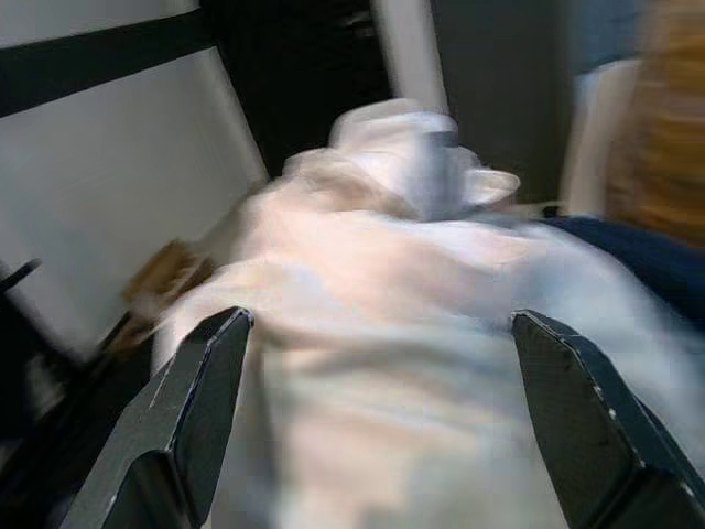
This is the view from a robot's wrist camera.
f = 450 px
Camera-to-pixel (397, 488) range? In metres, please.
0.092 meters.
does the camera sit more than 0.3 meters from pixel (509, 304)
Nope.
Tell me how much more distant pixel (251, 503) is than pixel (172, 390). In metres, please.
0.026 meters.
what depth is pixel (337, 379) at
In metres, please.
0.104 meters.
